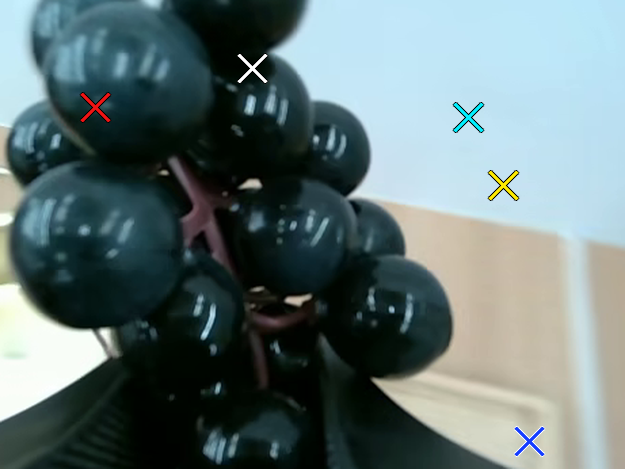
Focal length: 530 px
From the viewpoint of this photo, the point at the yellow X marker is 16.3 inches away.
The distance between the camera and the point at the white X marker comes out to 3.5 inches.
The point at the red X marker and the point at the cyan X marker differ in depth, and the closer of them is the point at the red X marker.
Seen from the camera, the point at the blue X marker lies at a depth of 14.1 inches.
